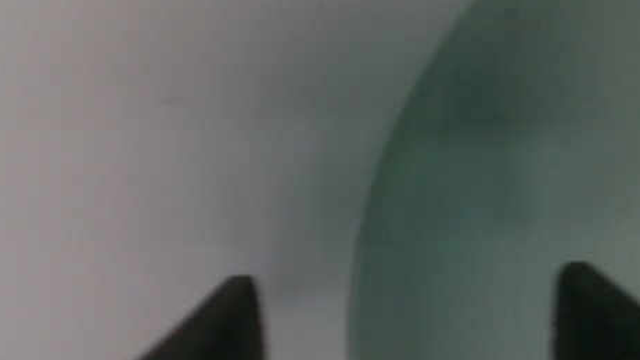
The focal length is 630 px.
**Question:** What planar nudge makes the fingers point straight at the bowl at pixel (615, 129)?
(A) 2 in left; 1 in up
(B) 2 in left; 1 in down
(C) 2 in right; 1 in down
(D) 2 in right; 1 in up
**Answer:** (D)

